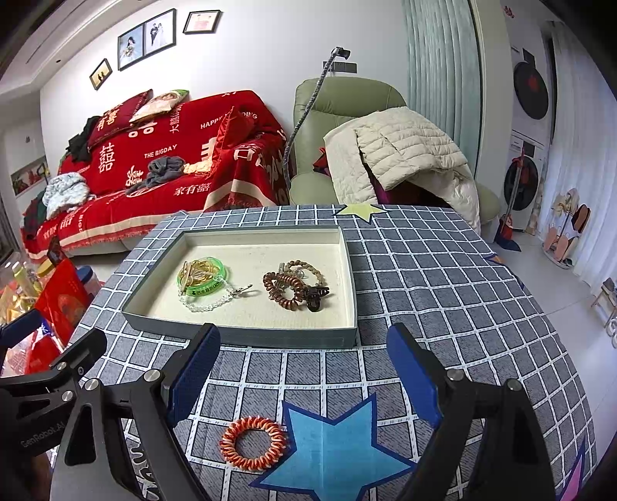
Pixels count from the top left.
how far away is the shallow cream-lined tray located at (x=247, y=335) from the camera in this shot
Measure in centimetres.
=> 23.0
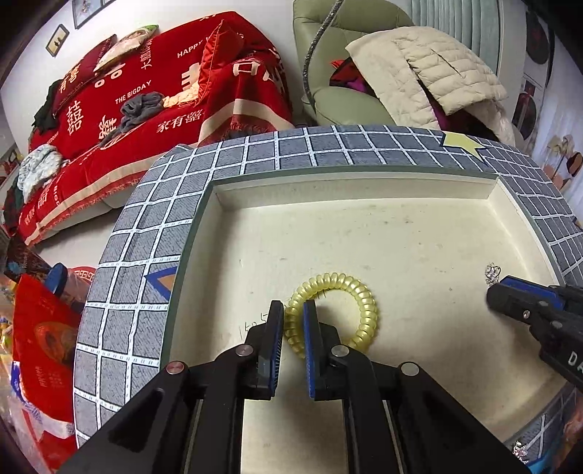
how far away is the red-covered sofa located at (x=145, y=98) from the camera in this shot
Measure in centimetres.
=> 80.1
